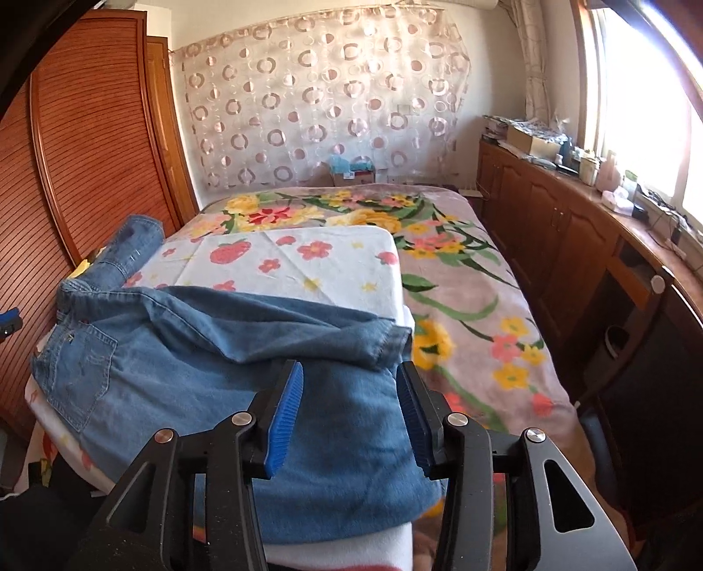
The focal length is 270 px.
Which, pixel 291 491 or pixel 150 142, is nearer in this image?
pixel 291 491

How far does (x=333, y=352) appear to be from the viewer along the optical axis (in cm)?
21.7

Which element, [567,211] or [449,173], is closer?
[567,211]

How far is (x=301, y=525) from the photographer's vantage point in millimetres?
118

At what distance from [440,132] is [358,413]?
6.837 feet

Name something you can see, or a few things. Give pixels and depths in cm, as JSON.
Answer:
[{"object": "bed", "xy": [462, 272], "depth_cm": 77.7}]

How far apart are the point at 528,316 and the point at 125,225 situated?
105.4cm

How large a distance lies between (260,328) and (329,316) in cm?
7.3

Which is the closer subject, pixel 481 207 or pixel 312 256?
pixel 312 256

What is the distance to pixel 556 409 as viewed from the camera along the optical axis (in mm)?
423

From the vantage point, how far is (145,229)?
456 millimetres

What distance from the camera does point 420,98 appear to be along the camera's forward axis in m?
1.505

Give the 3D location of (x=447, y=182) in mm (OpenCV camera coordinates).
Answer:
(780, -926, 1911)

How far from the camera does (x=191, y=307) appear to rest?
280 millimetres

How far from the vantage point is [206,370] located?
242mm

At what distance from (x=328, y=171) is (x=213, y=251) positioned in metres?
1.765

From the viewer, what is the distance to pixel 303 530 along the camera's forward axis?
11.6 centimetres

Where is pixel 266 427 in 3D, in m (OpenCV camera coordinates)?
(-0.024, 0.037, 0.071)
